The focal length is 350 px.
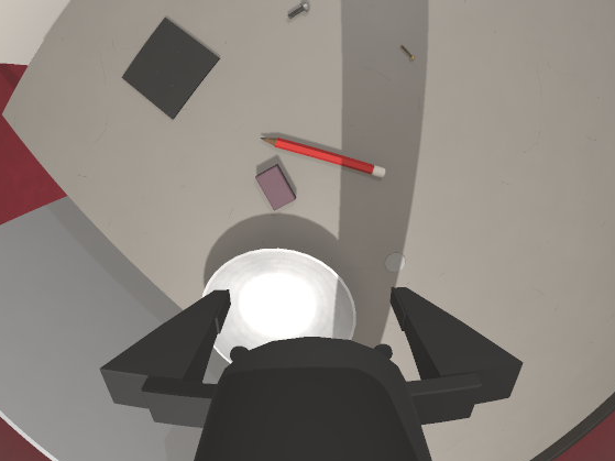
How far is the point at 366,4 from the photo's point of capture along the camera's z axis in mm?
312

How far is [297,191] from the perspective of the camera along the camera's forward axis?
376 mm

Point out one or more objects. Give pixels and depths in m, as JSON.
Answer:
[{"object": "bolt", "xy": [299, 10], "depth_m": 0.309}, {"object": "coin", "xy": [395, 262], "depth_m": 0.398}, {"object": "bowl", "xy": [281, 299], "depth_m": 0.412}, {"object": "block", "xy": [275, 187], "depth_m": 0.360}, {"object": "tile", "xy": [169, 67], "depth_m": 0.329}, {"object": "pencil", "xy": [326, 156], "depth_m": 0.354}]

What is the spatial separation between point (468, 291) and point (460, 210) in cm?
10.8

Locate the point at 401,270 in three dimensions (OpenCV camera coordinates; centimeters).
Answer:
(10.9, 4.6, 40.4)

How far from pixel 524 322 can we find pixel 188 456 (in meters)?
0.641

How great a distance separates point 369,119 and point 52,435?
638 millimetres

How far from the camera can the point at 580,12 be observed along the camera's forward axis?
29.6cm

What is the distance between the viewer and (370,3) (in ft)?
1.023

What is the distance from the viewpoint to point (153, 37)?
1.044ft

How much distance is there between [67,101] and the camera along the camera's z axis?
340mm

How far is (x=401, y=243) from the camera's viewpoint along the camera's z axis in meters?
0.393

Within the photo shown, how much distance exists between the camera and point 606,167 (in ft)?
1.177

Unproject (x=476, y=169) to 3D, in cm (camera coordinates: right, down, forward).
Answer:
(19.1, -6.8, 36.6)

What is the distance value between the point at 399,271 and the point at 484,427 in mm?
370
